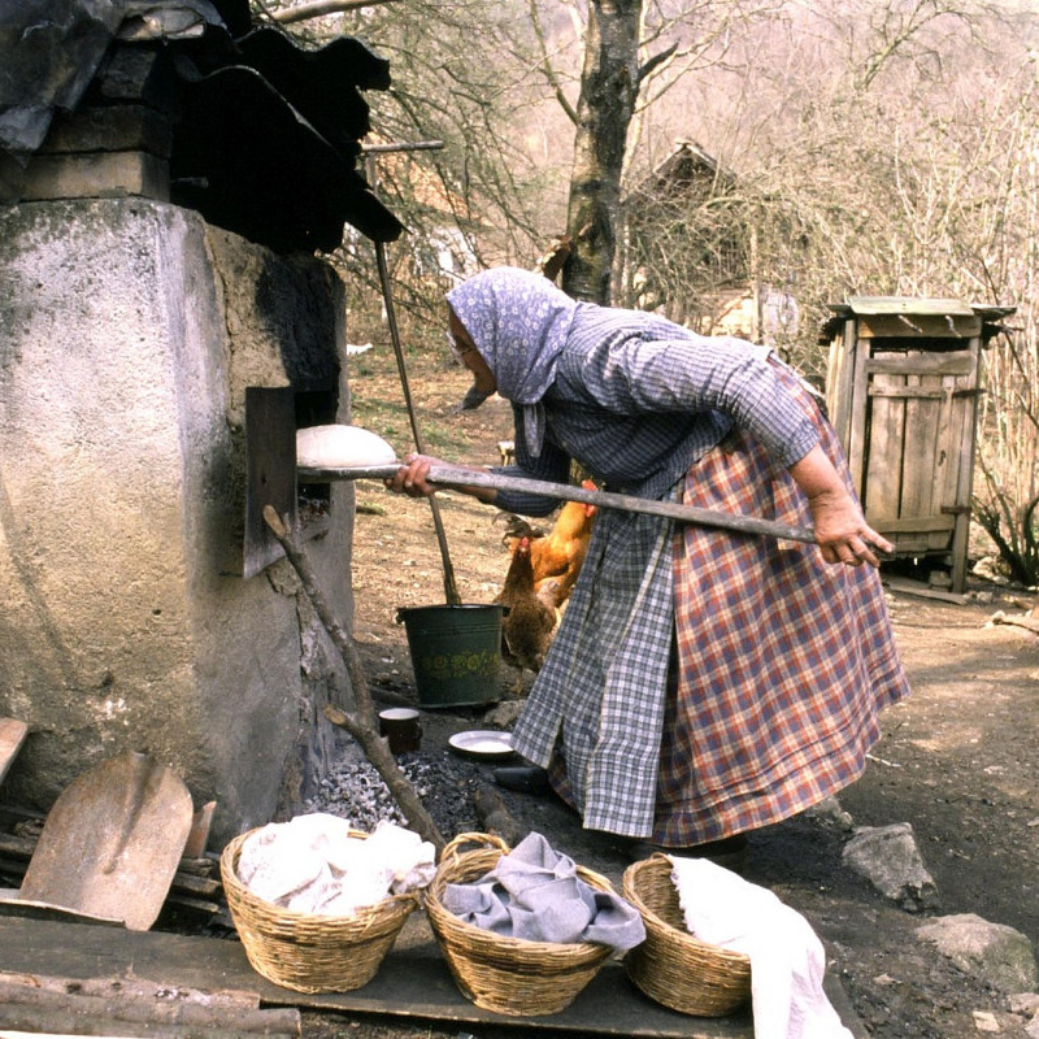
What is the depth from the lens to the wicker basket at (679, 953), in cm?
260.4
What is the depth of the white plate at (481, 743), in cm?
448.4
